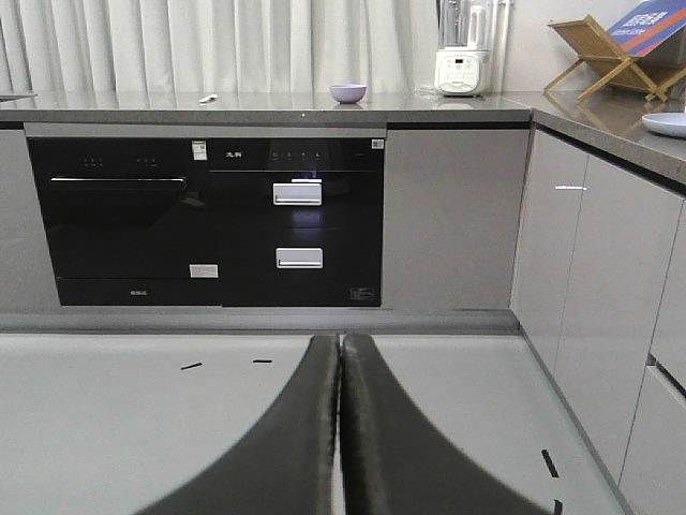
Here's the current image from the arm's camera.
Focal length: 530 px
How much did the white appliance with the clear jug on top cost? The photo doesn't show its price, so I can't tell.
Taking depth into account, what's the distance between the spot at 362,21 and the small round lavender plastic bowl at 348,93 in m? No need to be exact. Approx. 0.6 m.
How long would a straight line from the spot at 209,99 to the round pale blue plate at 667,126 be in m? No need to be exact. Approx. 1.5 m.
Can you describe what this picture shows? It shows a kitchen with grey cabinets, black built-in panels and a dark countertop holding a few items, with a dark gripper at the bottom over a pale floor.
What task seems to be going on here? No clear task is under way yet; the gripper is just facing a kitchen counter and isn't visibly holding anything.
